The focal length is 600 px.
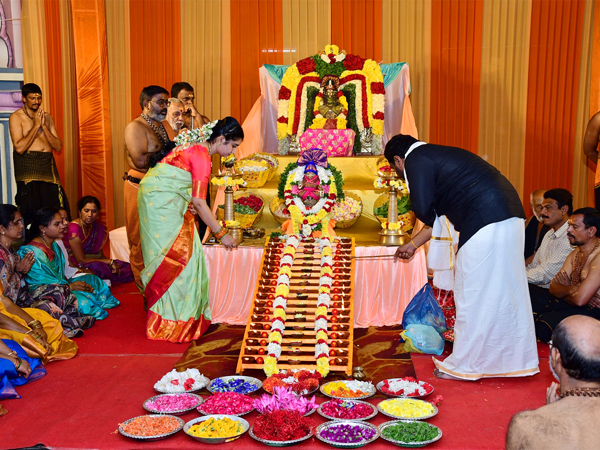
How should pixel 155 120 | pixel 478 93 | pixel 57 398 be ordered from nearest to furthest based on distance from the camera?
1. pixel 57 398
2. pixel 155 120
3. pixel 478 93

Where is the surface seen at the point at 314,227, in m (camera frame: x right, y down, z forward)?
(0.13, 0.02, 5.31)

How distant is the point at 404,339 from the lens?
15.3ft

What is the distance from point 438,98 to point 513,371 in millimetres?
5469

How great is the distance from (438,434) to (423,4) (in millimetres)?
6822

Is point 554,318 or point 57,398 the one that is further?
point 554,318

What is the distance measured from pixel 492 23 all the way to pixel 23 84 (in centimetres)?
632

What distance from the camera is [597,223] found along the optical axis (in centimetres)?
434

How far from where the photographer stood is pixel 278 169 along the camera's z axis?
22.2 ft

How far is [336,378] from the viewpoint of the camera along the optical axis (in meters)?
3.93

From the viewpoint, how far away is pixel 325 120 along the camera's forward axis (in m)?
7.29

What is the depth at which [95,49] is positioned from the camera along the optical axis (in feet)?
27.3

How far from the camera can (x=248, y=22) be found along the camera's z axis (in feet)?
28.3

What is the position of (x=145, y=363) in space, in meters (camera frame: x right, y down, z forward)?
(-1.10, 0.99, 4.29)

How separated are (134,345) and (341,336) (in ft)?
5.45

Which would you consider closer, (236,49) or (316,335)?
(316,335)

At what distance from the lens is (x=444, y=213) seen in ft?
13.3

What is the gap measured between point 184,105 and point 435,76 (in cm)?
380

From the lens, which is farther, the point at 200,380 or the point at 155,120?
the point at 155,120

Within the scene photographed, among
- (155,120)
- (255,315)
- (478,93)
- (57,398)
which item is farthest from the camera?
(478,93)

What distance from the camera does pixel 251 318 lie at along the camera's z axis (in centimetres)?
435

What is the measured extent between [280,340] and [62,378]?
1.47 metres

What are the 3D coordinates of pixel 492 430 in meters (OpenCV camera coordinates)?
(1.02, 1.09, 3.18)
